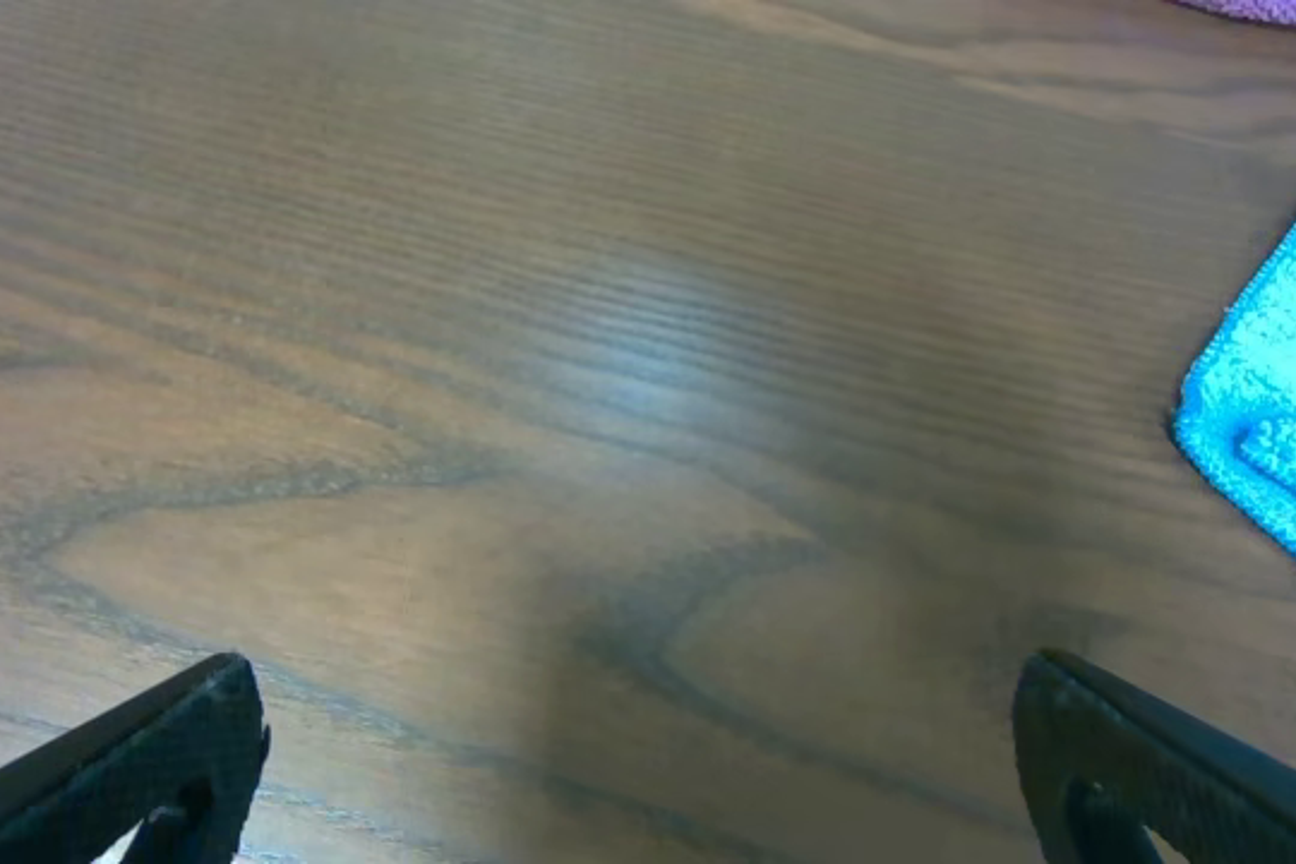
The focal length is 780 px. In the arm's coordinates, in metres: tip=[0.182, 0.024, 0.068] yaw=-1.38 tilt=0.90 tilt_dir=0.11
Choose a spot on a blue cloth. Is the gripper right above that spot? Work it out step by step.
Blue cloth: pixel (1287, 428)
Where the gripper would land: (589, 760)
Error right in the image ≈ 0.189 m
Error up in the image ≈ 0.086 m
Image right, in the arm's axes = (cos(yaw), sin(yaw)) = (cos(-1.38), sin(-1.38)) = (0.190, -0.982)
Image up, in the arm's axes = (-sin(yaw), cos(yaw)) = (0.982, 0.190)
Move = error right × image right + error up × image up = 0.189 × (0.190, -0.982) + 0.086 × (0.982, 0.190) = (0.120, -0.169) m
Goal = tip + move = (0.182, 0.024) + (0.120, -0.169) = (0.302, -0.145) m
Length of the move = √(0.120² + (-0.169)²) = 0.207 m
Lined up (within 0.02 m)? 0.207 ≥ 0.02, so no
